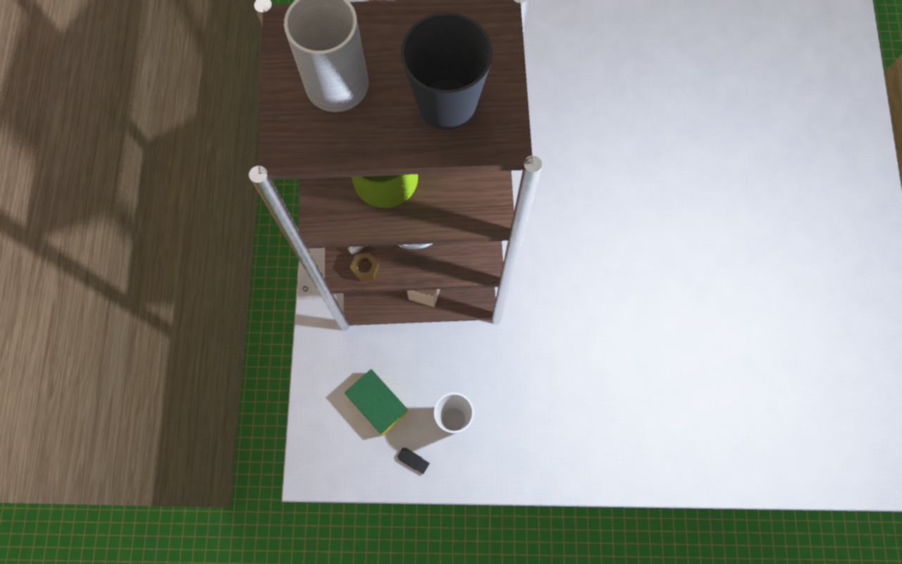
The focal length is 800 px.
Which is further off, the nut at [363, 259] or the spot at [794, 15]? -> The spot at [794, 15]
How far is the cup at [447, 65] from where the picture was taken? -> ~0.82 metres
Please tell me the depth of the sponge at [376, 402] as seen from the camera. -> ~1.40 metres
